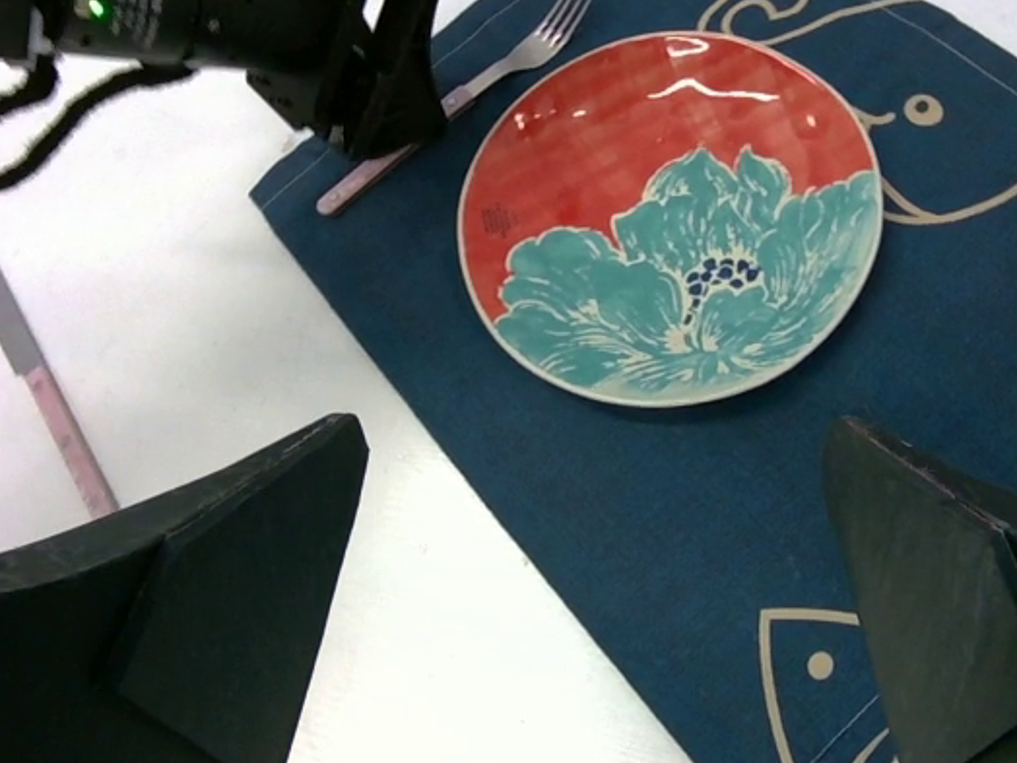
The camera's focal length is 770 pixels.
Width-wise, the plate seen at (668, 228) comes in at 21 centimetres.
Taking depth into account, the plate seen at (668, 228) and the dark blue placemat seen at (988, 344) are 16 centimetres apart.
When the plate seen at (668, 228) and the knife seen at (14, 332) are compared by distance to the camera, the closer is the plate.
